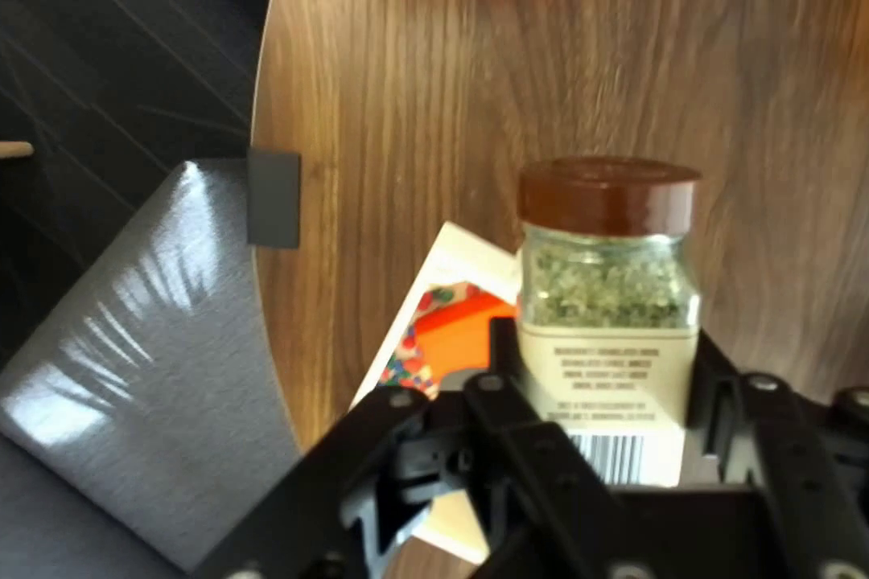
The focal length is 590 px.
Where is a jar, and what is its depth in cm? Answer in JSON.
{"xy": [608, 318], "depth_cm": 13.6}
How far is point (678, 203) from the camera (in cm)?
12.9
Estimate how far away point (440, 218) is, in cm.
31.0
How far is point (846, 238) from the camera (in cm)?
30.7
